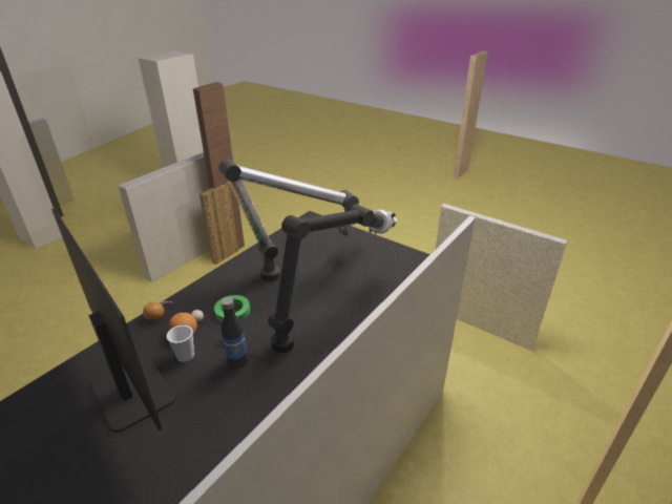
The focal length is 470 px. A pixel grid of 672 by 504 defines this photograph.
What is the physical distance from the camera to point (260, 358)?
54.86 inches

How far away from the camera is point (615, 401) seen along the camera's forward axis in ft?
7.016

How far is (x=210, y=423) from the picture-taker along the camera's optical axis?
47.60 inches

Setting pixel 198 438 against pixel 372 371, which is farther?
pixel 372 371

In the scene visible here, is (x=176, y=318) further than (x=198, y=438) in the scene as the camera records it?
Yes

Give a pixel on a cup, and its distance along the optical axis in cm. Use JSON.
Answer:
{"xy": [182, 348], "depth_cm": 134.8}

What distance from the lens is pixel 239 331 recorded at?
4.266 ft

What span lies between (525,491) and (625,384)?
32.63 inches

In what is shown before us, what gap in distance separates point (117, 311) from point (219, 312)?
66.9 centimetres

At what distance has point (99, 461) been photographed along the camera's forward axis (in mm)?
1122

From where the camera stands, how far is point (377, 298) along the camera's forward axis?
5.342 feet

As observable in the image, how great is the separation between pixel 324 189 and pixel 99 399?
89.8 centimetres

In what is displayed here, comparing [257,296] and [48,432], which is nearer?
[48,432]

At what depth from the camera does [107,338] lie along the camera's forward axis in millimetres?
1141

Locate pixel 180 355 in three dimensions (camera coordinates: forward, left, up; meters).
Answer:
(1.368, 0.457, -0.303)

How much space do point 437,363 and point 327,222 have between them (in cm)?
93.7

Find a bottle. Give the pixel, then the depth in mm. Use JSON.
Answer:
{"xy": [233, 336], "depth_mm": 1294}

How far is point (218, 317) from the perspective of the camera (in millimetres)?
1531

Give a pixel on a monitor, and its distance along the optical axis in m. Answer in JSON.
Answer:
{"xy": [105, 391], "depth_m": 1.286}

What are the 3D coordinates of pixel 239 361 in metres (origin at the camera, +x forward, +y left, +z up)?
(1.352, 0.278, -0.318)
